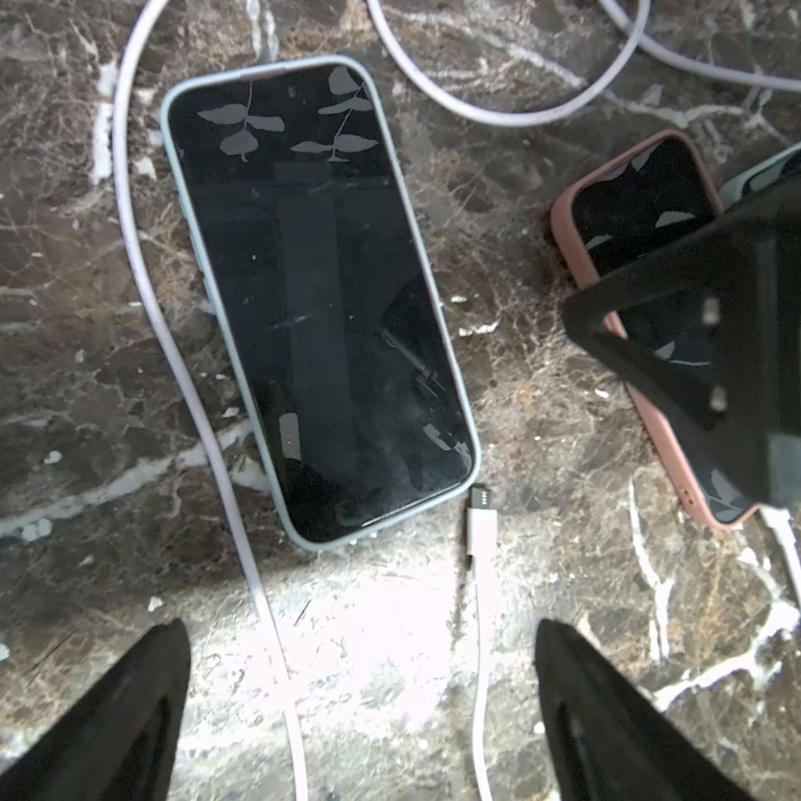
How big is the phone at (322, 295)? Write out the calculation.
True size ≈ 15.4 cm
Endpoints: (255, 67), (391, 525)
Size in pixels = √((391 - 255)² + (525 - 67)²) = 478 px
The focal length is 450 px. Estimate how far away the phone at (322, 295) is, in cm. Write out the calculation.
Depth = focal length × true size / size in pixels = 450 × 15.4 / 478 = 14.5 cm
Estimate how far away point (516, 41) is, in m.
0.186
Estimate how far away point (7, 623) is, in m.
0.134
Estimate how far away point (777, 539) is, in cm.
20.5
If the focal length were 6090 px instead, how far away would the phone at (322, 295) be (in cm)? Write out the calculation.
Depth = focal length × true size / size in pixels = 6090 × 15.4 / 478 = 196.2 cm
